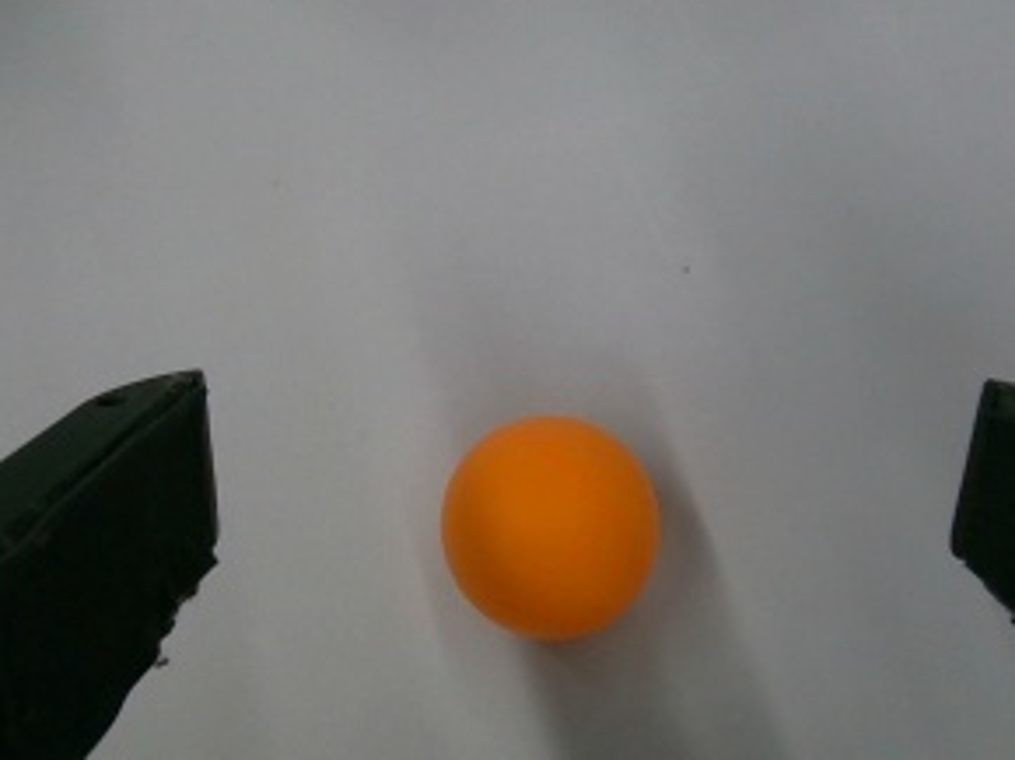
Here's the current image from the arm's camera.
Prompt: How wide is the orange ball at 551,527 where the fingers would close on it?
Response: 3.8 centimetres

